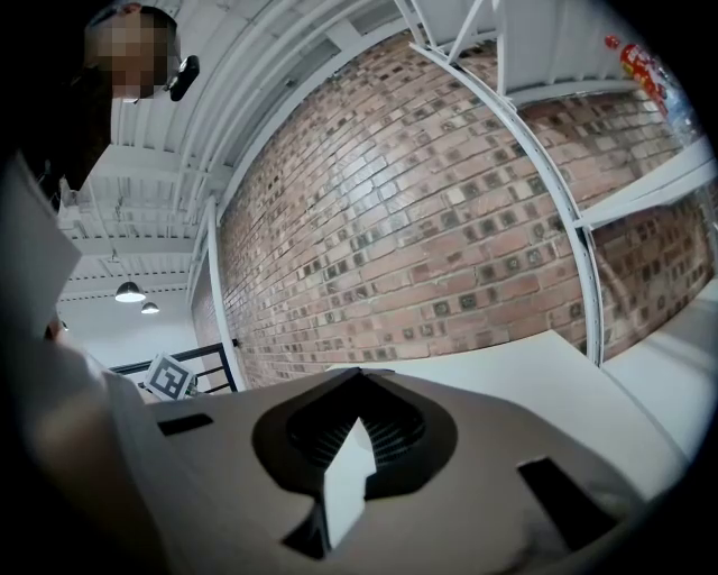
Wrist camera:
Between the spot at (424, 146) and the spot at (408, 230), how far is it, in metres?
0.303 m.
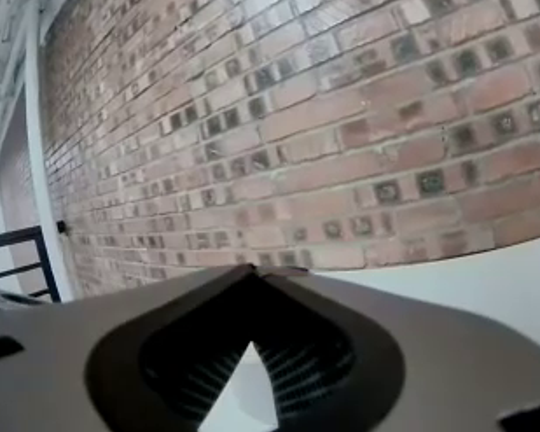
Between the spot at (135, 146) and the spot at (278, 154), how far is it, in metres?
0.586 m.
